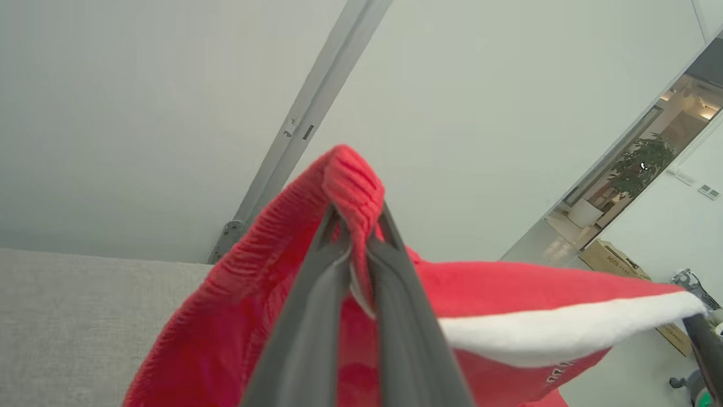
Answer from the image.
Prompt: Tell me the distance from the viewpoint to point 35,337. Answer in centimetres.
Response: Roughly 24.7 cm

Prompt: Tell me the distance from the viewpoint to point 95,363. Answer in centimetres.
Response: Roughly 25.8 cm

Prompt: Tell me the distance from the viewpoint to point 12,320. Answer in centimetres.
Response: Roughly 24.6 cm

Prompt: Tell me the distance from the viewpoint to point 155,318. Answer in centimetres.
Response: Roughly 31.2 cm

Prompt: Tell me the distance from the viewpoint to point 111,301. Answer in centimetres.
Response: Roughly 30.4 cm

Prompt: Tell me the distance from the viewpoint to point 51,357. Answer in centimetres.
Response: Roughly 24.4 cm

